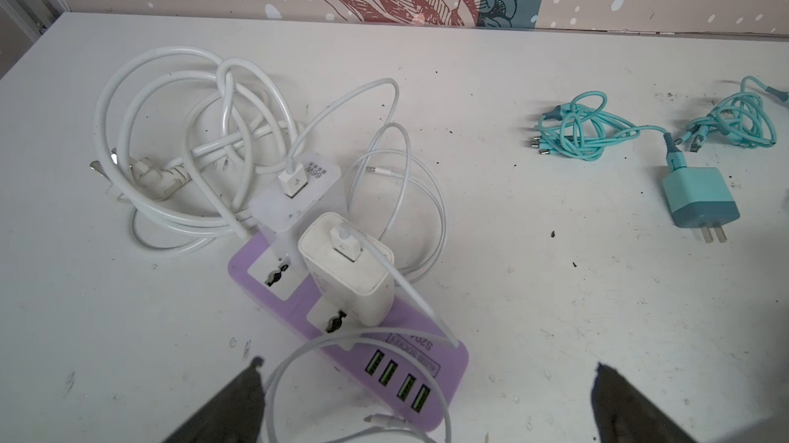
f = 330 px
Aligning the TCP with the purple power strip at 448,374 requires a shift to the right.
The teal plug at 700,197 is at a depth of 28 centimetres.
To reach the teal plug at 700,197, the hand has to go right.
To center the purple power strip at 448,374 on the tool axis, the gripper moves 1 centimetre right and 8 centimetres down.
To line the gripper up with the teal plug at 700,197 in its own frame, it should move 23 centimetres right and 4 centimetres down.
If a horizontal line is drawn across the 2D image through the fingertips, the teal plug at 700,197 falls above it.
